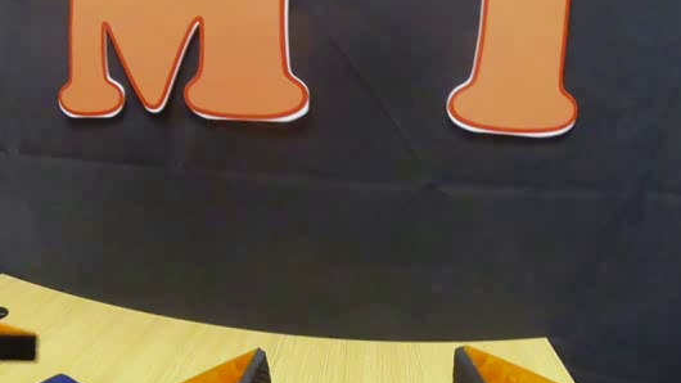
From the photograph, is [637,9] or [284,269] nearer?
[637,9]

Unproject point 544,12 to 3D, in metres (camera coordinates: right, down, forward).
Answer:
(0.236, -0.236, 0.396)

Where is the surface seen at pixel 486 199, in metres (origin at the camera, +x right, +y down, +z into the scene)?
(0.190, 0.013, 0.514)

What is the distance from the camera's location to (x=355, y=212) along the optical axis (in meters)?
0.537

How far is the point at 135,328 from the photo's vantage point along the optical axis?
653 millimetres

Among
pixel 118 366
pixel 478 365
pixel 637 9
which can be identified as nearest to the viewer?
pixel 478 365

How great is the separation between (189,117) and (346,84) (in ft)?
0.671

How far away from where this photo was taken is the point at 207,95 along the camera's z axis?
1.553 ft

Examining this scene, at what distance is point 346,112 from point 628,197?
0.425m

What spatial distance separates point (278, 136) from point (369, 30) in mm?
181

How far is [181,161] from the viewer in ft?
1.720

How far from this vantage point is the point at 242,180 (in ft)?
1.735

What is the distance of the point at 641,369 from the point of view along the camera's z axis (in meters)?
0.606

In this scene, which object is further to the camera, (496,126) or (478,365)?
(496,126)

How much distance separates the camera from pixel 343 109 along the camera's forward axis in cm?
47.4

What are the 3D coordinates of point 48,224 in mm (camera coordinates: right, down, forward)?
(-533, 72, 614)

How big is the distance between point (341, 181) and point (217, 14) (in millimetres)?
278

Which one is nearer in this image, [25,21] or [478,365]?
[478,365]

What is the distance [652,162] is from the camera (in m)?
0.465

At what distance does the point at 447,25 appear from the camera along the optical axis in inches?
16.43

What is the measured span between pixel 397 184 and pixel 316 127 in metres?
0.129

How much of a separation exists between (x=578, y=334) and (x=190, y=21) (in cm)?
82.4

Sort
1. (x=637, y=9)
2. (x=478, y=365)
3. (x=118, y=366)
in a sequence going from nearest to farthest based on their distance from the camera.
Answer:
(x=478, y=365), (x=637, y=9), (x=118, y=366)
